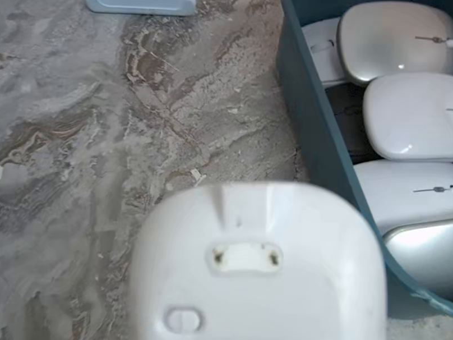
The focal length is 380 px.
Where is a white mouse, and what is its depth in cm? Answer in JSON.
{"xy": [428, 119], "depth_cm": 24.4}
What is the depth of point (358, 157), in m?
0.26
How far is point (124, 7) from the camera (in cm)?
28.3
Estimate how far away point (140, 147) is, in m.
0.25
